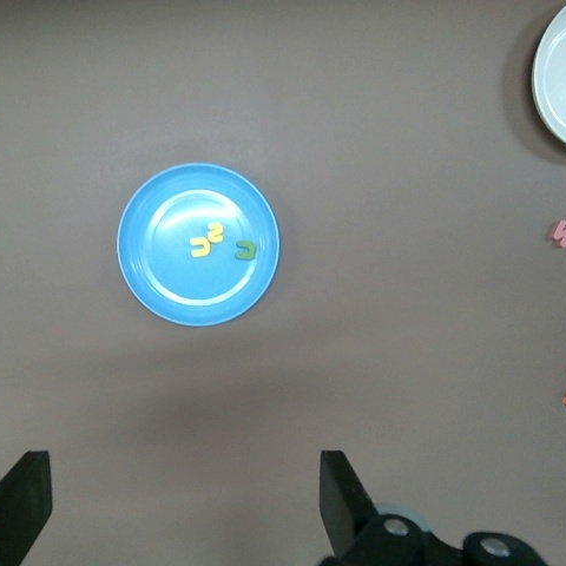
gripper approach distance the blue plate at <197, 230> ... 421 mm
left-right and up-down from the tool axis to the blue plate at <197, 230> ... left by 14 mm; up by 98 mm
